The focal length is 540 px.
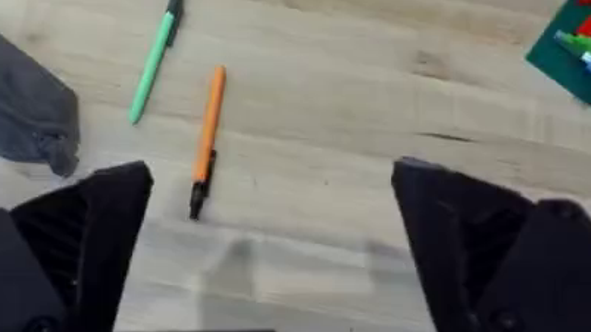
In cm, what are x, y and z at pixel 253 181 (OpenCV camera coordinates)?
(-3.9, 1.4, 48.9)

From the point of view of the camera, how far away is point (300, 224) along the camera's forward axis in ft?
1.594

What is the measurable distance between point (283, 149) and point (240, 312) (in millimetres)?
149

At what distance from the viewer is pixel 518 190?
0.517 m

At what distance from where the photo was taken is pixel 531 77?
1.788ft

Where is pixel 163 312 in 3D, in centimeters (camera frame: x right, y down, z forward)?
(-11.2, 12.3, 45.6)

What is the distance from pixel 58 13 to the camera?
49.9cm

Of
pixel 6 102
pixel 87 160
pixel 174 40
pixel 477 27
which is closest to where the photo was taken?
pixel 6 102

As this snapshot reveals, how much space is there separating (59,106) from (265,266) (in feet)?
0.736

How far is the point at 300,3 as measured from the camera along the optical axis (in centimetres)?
53.2

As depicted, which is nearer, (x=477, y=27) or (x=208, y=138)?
(x=208, y=138)

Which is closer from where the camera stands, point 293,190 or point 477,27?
point 293,190

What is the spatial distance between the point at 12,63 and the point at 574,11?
0.544 meters

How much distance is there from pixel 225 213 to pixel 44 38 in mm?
240

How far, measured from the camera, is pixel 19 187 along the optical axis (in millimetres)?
462

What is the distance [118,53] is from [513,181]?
0.393m

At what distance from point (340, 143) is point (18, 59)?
292 millimetres

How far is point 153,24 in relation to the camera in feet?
1.669

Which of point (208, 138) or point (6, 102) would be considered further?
point (208, 138)

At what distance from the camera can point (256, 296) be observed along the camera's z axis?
46.8cm

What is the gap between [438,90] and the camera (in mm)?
530

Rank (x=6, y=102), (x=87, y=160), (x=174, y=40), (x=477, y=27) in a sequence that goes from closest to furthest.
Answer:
(x=6, y=102)
(x=87, y=160)
(x=174, y=40)
(x=477, y=27)

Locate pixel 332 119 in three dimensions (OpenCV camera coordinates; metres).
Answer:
(0.035, -0.044, 0.510)
